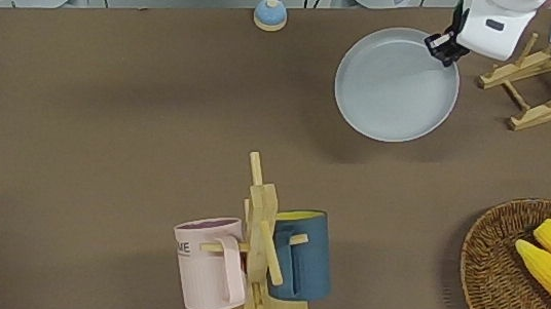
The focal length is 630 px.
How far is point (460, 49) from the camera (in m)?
0.891
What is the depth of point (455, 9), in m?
0.843
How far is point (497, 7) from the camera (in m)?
0.752
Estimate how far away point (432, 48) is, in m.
0.881
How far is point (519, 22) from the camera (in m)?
0.756
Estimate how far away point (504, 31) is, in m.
0.756
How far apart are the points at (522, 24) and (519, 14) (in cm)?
1.2
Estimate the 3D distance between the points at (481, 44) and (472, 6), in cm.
4.8
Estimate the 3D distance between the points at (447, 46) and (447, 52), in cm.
1.2
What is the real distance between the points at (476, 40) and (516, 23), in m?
0.051
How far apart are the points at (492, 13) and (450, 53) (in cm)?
16.8
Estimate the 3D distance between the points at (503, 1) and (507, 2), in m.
0.005
